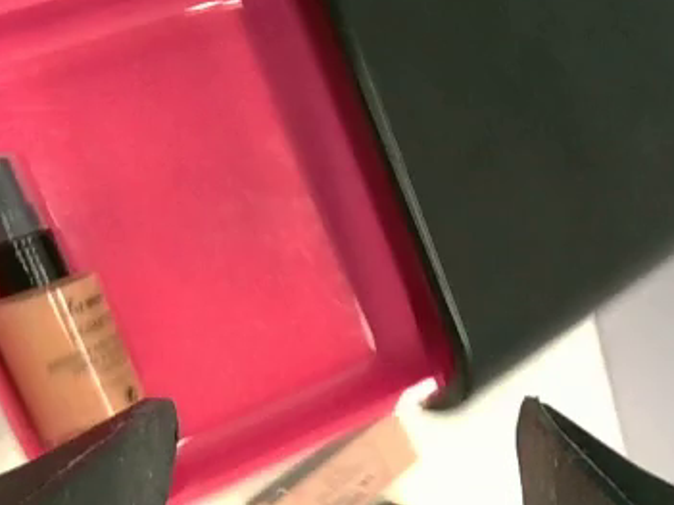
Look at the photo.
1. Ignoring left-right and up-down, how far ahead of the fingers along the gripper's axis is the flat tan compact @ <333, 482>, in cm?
about 12.8 cm
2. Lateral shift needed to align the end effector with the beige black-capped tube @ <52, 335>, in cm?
9.5 cm to the left
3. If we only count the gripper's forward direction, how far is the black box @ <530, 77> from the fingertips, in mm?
about 172 mm
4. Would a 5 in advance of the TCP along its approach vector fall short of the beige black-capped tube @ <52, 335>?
no
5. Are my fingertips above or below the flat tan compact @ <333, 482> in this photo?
above
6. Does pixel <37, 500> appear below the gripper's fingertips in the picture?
yes
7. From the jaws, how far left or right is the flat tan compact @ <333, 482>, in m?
0.020 m to the left
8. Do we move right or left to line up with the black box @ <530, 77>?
right
